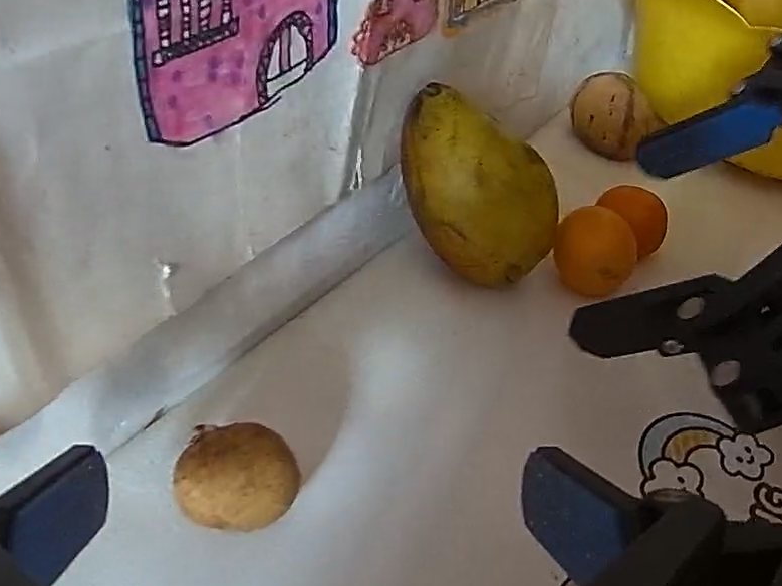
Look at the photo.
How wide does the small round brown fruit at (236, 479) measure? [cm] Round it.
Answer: 3 cm
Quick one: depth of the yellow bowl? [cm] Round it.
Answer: 35 cm
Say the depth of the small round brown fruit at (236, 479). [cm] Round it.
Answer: 16 cm
